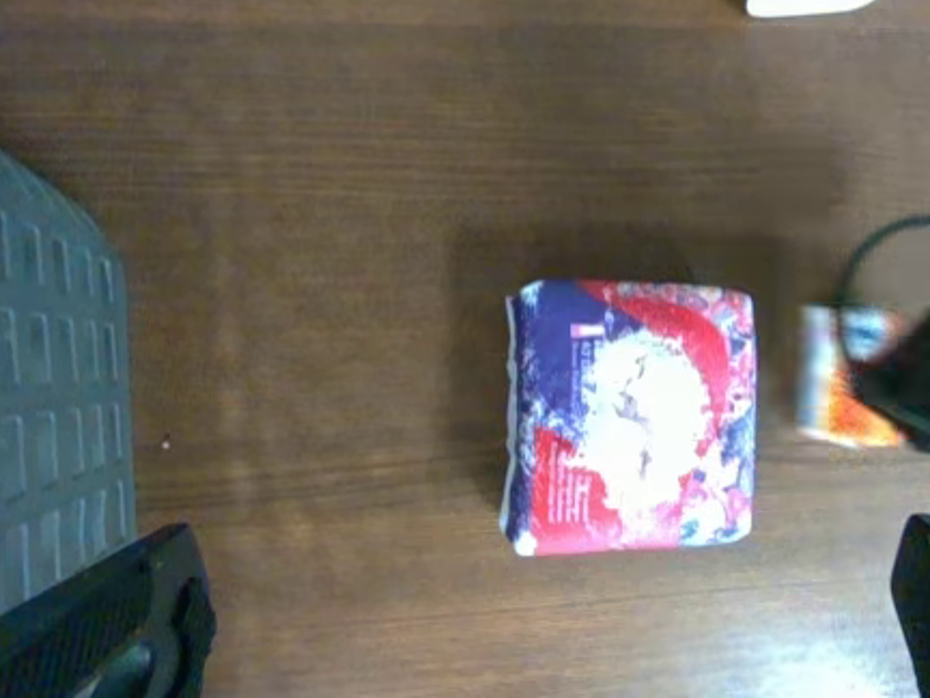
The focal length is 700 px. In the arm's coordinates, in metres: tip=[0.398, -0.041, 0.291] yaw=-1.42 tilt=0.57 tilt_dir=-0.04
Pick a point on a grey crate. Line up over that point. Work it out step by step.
Grey crate: pixel (1, 507)
Spot straight below the gripper: (485, 427)
Offset right in the image ~ -0.164 m
Offset up in the image ~ -0.020 m
Image right, in the arm's axes = (cos(yaw), sin(yaw)) = (cos(-1.42), sin(-1.42)) = (0.150, -0.989)
Image up, in the arm's axes = (-sin(yaw), cos(yaw)) = (0.989, 0.150)
Move = offset right * image right + offset up * image up = -0.164 * (0.150, -0.989) + (-0.020) * (0.989, 0.150) = (-0.044, 0.159) m
Goal = tip + move = (0.398, -0.041) + (-0.044, 0.159) = (0.354, 0.118) m
Distance to move = sqrt((-0.044)**2 + 0.159**2) = 0.165 m
Lined up already (within 0.02 m)? 0.165 >= 0.02, so no
